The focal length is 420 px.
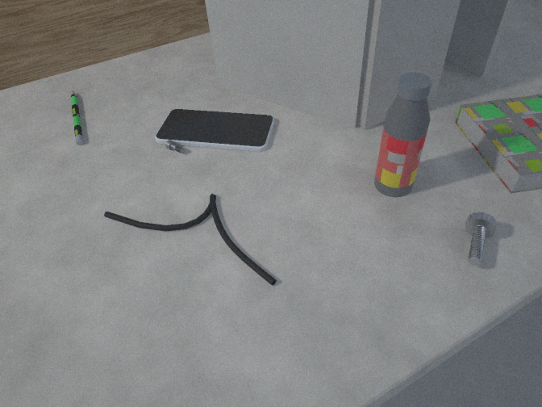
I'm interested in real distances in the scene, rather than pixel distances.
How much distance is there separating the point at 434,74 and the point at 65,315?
0.530 m

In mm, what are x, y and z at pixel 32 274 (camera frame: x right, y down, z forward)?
(-244, 72, 430)

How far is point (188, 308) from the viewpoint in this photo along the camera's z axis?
1.288 ft

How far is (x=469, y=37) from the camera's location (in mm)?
629

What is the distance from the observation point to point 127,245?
0.450 meters

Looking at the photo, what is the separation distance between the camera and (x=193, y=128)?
57.6cm

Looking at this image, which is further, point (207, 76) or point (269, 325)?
point (207, 76)

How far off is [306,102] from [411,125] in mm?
213

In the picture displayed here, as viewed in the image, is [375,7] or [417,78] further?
[375,7]

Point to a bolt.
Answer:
(479, 232)

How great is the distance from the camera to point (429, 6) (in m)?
0.482

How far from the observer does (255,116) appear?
0.589 meters

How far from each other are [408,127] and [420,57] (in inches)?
6.88

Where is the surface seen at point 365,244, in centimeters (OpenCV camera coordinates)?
(9.9, 4.3, 43.2)

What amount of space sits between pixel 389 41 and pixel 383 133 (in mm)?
127

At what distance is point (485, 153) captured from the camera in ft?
1.671

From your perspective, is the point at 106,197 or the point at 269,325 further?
the point at 106,197

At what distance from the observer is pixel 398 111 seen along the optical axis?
0.407 metres

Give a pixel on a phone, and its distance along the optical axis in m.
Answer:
(217, 129), 0.572 m
